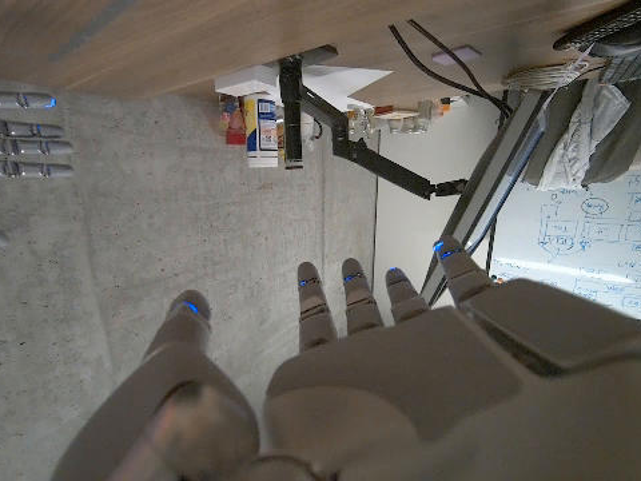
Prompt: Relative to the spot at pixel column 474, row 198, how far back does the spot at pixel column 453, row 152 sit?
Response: 152.4 cm

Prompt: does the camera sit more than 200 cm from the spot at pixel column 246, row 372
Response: nope

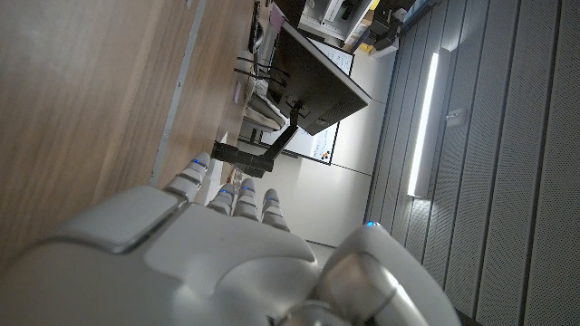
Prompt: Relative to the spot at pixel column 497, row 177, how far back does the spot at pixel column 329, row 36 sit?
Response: 106.7 cm

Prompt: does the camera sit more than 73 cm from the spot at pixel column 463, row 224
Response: yep

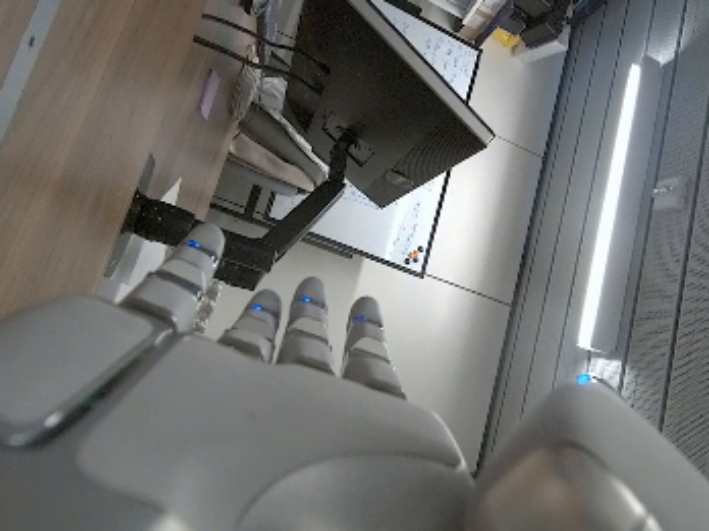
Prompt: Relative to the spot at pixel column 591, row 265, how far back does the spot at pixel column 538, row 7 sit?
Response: 47.1 cm

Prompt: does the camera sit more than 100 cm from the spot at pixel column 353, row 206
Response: yep

